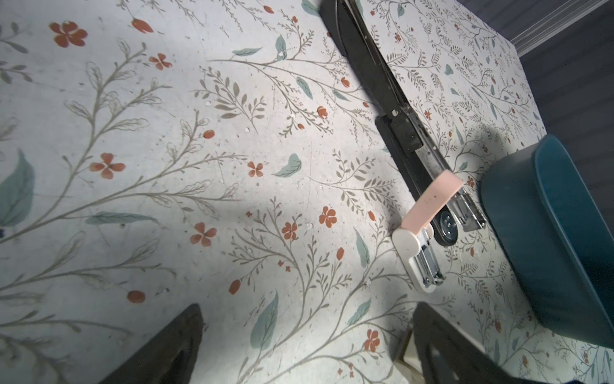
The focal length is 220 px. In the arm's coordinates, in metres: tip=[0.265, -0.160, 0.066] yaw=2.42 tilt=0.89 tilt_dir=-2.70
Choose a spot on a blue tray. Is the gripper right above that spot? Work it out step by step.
Blue tray: pixel (549, 232)
Going straight down, the gripper lands at: (267, 302)
Gap right in the image ≈ 0.302 m
Gap up in the image ≈ 0.054 m
Image right, in the arm's axes = (cos(yaw), sin(yaw)) = (cos(2.42), sin(2.42)) = (-0.751, 0.661)
Image up, in the arm's axes = (-sin(yaw), cos(yaw)) = (-0.661, -0.751)
Move = gap right × image right + gap up × image up = 0.302 × (-0.751, 0.661) + 0.054 × (-0.661, -0.751) = (-0.262, 0.159) m
New position = tip + move = (0.265, -0.160) + (-0.262, 0.159) = (0.003, -0.001) m
Distance to move = √((-0.262)² + 0.159²) = 0.306 m
Lined up (within 0.02 m)? 0.306 ≥ 0.02, so no
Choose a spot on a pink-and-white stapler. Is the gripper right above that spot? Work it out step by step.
Pink-and-white stapler: pixel (429, 205)
Going straight down, the gripper lands at: (267, 302)
Gap right in the image ≈ 0.109 m
Gap up in the image ≈ 0.061 m
Image right, in the arm's axes = (cos(yaw), sin(yaw)) = (cos(2.42), sin(2.42)) = (-0.751, 0.661)
Image up, in the arm's axes = (-sin(yaw), cos(yaw)) = (-0.661, -0.751)
Move = gap right × image right + gap up × image up = 0.109 × (-0.751, 0.661) + 0.061 × (-0.661, -0.751) = (-0.122, 0.026) m
New position = tip + move = (0.265, -0.160) + (-0.122, 0.026) = (0.143, -0.134) m
Distance to move = √((-0.122)² + 0.026²) = 0.125 m
Lined up (within 0.02 m)? 0.125 ≥ 0.02, so no
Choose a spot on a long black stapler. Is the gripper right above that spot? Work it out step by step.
Long black stapler: pixel (391, 109)
Going straight down, the gripper lands at: (267, 302)
Gap right in the image ≈ 0.115 m
Gap up in the image ≈ 0.165 m
Image right, in the arm's axes = (cos(yaw), sin(yaw)) = (cos(2.42), sin(2.42)) = (-0.751, 0.661)
Image up, in the arm's axes = (-sin(yaw), cos(yaw)) = (-0.661, -0.751)
Move = gap right × image right + gap up × image up = 0.115 × (-0.751, 0.661) + 0.165 × (-0.661, -0.751) = (-0.195, -0.048) m
New position = tip + move = (0.265, -0.160) + (-0.195, -0.048) = (0.070, -0.208) m
Distance to move = √((-0.195)² + (-0.048)²) = 0.201 m
Lined up (within 0.02 m)? 0.201 ≥ 0.02, so no
